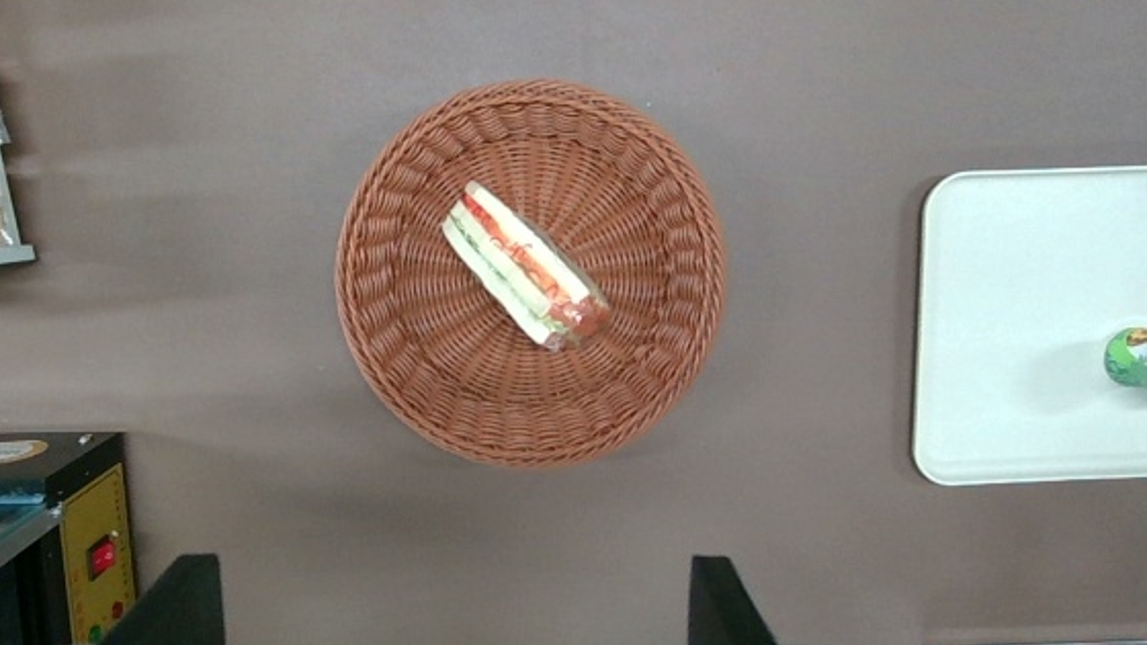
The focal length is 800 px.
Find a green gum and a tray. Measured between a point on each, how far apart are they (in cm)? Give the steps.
Green gum: pixel (1133, 361), depth ≈ 61.9 cm
Tray: pixel (1029, 326), depth ≈ 64.9 cm
Gap in the image plane ≈ 6.8 cm
Depth gap = 64.9 - 61.9 = 3.0 cm
Distance = sqrt(gap in the image plane^2 + depth gap^2) = sqrt(6.8^2 + 3.0^2) = 7.4 cm
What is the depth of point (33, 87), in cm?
60.3
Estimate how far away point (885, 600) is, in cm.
68.7
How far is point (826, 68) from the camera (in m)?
0.615
